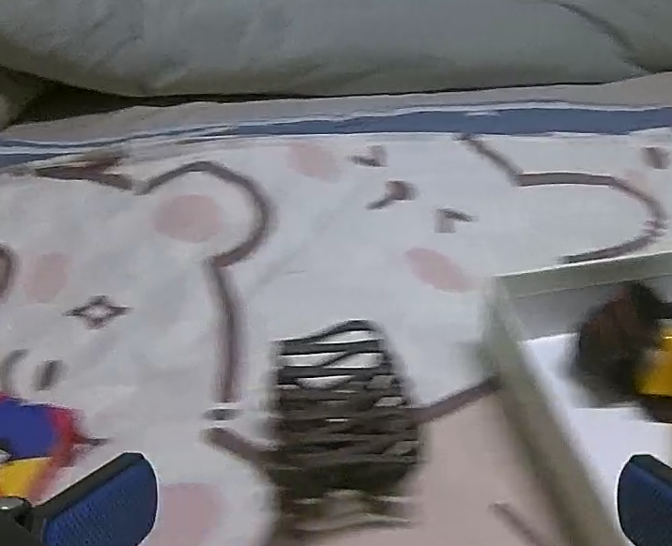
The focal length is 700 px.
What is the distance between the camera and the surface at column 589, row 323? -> approximately 0.35 m
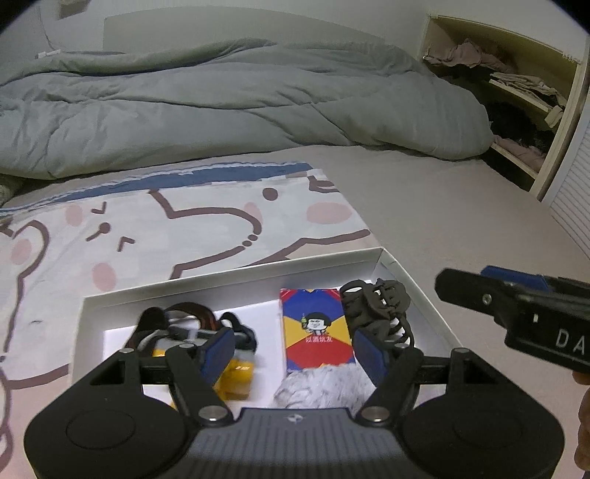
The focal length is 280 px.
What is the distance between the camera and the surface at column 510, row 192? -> approximately 0.67 m
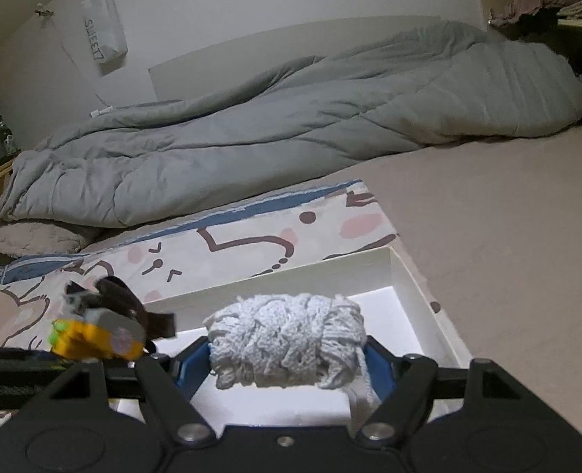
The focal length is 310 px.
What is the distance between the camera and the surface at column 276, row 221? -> approximately 0.48 m
